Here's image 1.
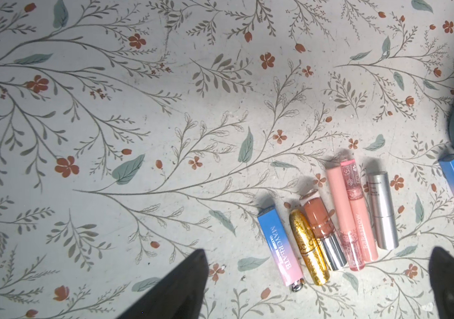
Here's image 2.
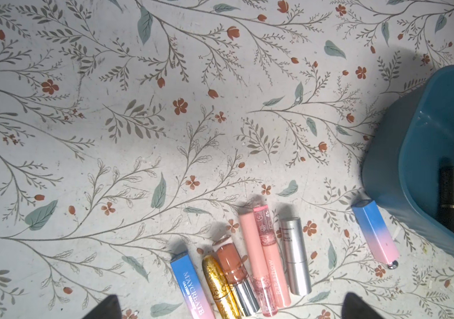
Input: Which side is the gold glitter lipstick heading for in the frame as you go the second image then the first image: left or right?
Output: right
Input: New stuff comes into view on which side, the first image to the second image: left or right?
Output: right
